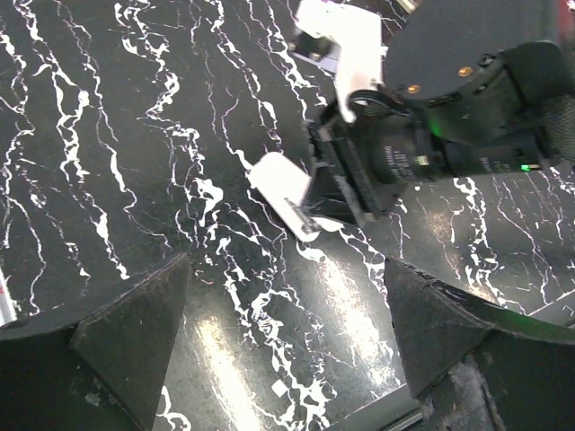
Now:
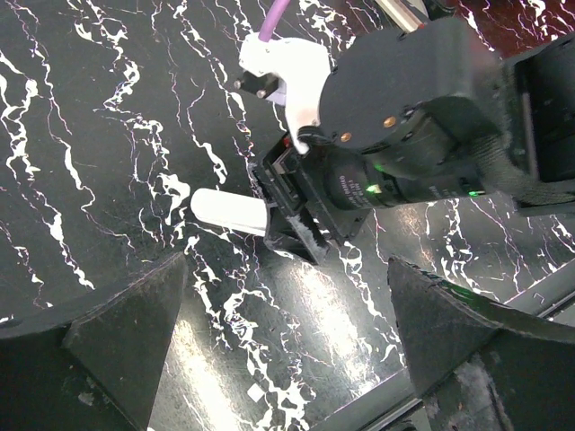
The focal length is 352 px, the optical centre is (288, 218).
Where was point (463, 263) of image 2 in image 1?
[488, 272]
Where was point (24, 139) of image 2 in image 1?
[76, 145]
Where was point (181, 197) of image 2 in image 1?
[214, 200]
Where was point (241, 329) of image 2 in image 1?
[267, 327]
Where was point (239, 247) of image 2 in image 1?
[267, 249]
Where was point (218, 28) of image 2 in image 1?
[253, 40]
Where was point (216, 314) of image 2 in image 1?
[245, 312]
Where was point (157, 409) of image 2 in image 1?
[188, 397]
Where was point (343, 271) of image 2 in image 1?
[367, 276]
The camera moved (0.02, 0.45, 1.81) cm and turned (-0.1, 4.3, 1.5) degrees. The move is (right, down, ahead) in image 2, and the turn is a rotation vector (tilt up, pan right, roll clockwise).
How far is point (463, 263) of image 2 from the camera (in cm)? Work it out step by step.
In image 1: (488, 272)
Lens distortion: small
Corrected for the turn = (488, 272) rotated by (0.1, -4.3, -1.5) degrees = (456, 265)
Parallax in x = 456 - 463 = -7 px, too small to triangulate
Depth by eye ≈ 42.6 cm
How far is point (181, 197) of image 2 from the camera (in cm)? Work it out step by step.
In image 1: (214, 200)
Lens distortion: small
Corrected for the turn = (214, 200) rotated by (0.1, -4.3, -1.5) degrees = (185, 201)
Parallax in x = 185 - 181 = 4 px, too small to triangulate
Depth by eye ≈ 38.5 cm
